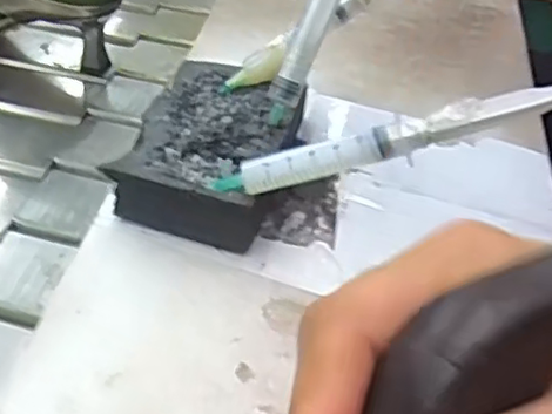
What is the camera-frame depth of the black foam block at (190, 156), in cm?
42.0
